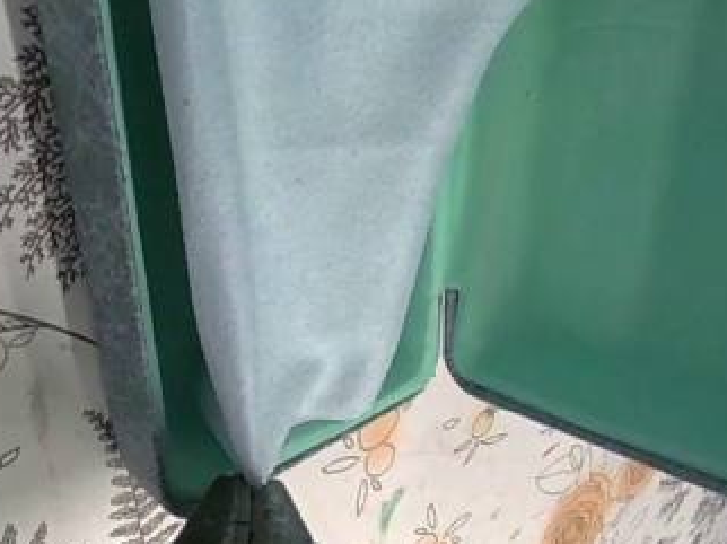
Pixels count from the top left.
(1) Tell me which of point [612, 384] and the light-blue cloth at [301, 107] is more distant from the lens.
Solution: point [612, 384]
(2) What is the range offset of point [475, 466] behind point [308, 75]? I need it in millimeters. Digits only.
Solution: 105
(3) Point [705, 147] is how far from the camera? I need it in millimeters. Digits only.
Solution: 135
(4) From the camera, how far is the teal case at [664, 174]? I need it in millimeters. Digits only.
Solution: 141
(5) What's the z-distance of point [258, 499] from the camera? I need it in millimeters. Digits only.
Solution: 128
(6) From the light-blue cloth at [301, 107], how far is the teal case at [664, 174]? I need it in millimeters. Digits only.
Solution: 55
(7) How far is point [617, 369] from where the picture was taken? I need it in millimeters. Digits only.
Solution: 152
